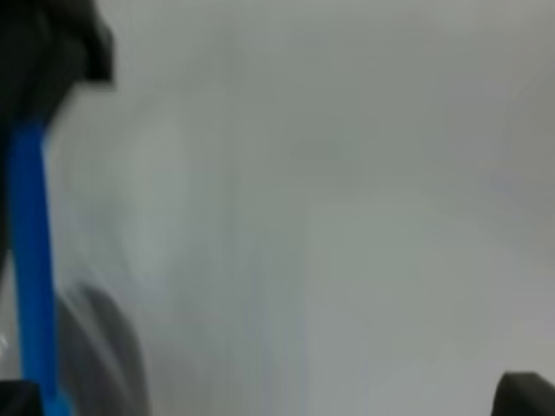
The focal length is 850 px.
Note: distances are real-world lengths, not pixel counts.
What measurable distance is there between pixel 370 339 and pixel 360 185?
0.133 ft

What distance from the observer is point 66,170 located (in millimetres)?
303

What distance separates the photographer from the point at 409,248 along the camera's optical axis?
0.213 metres

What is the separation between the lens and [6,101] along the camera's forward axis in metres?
0.177

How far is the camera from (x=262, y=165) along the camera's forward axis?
0.807 feet

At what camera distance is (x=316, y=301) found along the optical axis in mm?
227

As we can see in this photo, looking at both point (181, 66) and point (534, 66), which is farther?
point (181, 66)

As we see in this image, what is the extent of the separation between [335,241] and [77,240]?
0.359 ft

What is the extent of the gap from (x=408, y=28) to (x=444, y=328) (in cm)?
7.9

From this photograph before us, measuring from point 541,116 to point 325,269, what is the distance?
66mm

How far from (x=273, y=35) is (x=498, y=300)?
105 mm

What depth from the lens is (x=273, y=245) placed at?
0.784ft

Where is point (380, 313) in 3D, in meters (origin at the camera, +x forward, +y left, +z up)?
(0.215, -0.026, -0.027)

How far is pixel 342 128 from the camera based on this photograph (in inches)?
9.11

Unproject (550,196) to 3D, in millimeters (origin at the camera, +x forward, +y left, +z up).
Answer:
(195, -61, 2)

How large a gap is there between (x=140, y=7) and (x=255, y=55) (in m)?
0.058

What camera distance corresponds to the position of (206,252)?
0.254 metres

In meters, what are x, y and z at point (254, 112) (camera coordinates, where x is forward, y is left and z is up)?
(0.251, 0.007, 0.028)

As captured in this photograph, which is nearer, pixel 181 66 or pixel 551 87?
pixel 551 87

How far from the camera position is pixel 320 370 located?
0.223 m
